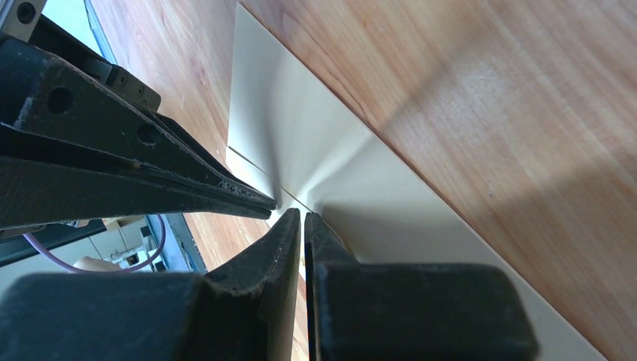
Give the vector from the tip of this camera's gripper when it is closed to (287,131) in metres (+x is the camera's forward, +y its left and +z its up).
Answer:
(0.003, 0.007, 0.040)

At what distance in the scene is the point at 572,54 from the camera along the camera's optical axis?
6.1 cm

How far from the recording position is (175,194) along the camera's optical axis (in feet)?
0.440

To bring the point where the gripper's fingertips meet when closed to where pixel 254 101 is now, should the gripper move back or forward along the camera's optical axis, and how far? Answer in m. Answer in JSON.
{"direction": "forward", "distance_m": 0.019}

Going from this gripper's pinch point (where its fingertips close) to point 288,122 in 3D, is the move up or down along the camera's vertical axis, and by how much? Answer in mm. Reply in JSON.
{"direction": "up", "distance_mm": 43}

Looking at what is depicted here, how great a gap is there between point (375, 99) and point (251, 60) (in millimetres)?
82

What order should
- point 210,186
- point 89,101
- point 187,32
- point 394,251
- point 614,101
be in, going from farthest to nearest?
1. point 187,32
2. point 210,186
3. point 394,251
4. point 89,101
5. point 614,101

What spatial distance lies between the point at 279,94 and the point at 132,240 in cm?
408.5

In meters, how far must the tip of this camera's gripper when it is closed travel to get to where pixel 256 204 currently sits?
0.032

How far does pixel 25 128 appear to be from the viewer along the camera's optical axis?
0.274 feet

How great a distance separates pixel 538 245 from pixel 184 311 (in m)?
0.080

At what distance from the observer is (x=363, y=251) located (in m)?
0.133

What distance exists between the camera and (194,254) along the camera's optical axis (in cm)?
46.2

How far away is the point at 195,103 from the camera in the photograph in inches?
9.89

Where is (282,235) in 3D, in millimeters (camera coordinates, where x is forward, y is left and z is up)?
(109, 11, -19)

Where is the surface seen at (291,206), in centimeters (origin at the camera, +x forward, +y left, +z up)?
(17.2, 1.3, -1.5)

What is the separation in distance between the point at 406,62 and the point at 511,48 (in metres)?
0.028

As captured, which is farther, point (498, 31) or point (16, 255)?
point (16, 255)

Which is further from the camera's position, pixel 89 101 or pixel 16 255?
pixel 16 255

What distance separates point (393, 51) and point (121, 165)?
0.102m

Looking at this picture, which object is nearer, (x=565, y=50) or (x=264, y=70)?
(x=565, y=50)

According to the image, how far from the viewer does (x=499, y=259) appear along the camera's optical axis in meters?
0.085

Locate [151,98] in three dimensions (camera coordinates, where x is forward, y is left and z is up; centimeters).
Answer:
(16.9, 8.6, 4.2)

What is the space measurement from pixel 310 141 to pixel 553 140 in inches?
3.48

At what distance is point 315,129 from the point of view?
133 millimetres

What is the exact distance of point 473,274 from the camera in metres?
0.033

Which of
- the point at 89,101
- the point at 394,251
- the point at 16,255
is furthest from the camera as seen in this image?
the point at 16,255
